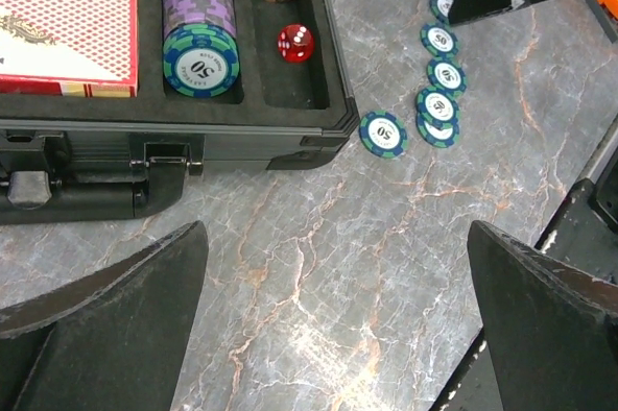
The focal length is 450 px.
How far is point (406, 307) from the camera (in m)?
0.30
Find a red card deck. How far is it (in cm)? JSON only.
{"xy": [5, 33], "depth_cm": 20.3}
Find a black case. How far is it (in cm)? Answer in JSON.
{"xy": [57, 159], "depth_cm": 21.4}
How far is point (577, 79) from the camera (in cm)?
47.3
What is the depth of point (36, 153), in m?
0.20
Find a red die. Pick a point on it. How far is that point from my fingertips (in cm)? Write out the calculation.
Where the fingertips would meet: at (337, 233), depth ≈ 14.9 cm
Red die: at (294, 40), depth ≈ 28.4 cm
Ahead = object depth − fingertip depth = 28.4 − 14.9 = 13.5 cm
Right of the fingertips ≈ -2.9 cm
Down from the fingertips ≈ -10.5 cm
Total distance = √(ahead² + right² + down²) = √(13.5² + (-2.9)² + (-10.5)²) = 17.3 cm
